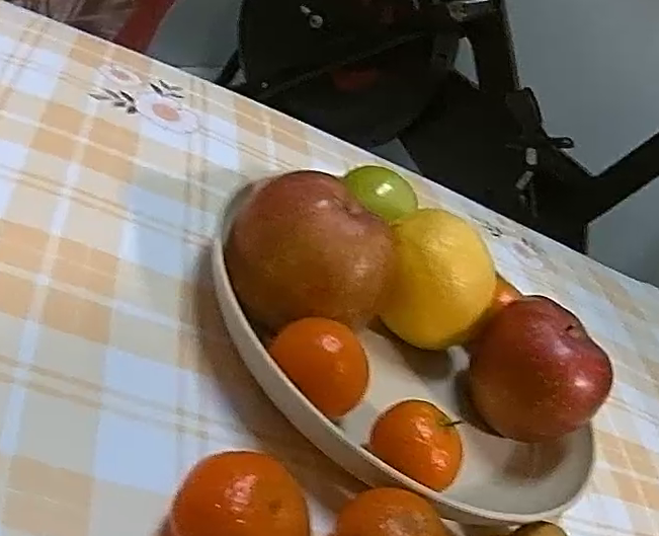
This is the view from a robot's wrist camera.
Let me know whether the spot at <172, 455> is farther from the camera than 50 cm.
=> no
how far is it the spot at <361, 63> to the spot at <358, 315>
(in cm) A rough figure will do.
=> Estimated: 119 cm.
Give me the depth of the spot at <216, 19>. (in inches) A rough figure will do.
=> 63 in from the camera.
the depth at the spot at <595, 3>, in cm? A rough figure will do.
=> It's about 142 cm away.
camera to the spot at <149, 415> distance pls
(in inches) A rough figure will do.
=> That's 9 in.
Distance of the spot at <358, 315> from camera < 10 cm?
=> no
